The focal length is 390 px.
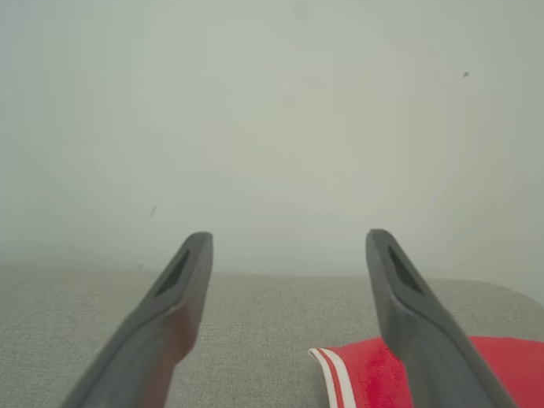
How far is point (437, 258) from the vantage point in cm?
50.4

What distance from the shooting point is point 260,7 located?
0.418m

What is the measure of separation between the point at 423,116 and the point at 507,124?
10.3 cm

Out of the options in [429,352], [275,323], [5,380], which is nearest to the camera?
[429,352]

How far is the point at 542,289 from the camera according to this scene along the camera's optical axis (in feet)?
1.670

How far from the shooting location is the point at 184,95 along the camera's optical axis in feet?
1.482

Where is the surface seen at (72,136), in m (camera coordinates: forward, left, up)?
(0.473, 0.234, 0.078)

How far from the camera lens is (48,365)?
0.247m

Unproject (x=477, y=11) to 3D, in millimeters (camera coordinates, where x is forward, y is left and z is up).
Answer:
(405, -219, 206)

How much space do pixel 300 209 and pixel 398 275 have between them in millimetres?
399

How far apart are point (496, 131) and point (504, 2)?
136 mm

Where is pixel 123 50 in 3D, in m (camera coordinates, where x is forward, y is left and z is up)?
(0.438, 0.160, 0.166)

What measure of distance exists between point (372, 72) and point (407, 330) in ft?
1.324

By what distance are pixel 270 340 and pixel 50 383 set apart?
144 millimetres

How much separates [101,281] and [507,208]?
47.7 cm

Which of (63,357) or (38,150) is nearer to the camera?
(63,357)

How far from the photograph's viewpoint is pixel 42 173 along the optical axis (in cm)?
49.1

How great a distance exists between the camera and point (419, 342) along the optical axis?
74 mm

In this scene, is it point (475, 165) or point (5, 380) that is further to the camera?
point (475, 165)

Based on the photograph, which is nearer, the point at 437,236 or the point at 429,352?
the point at 429,352

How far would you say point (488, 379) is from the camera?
6.2cm

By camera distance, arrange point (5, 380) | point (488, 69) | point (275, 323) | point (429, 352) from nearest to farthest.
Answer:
point (429, 352)
point (5, 380)
point (275, 323)
point (488, 69)

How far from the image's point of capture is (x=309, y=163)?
471 millimetres
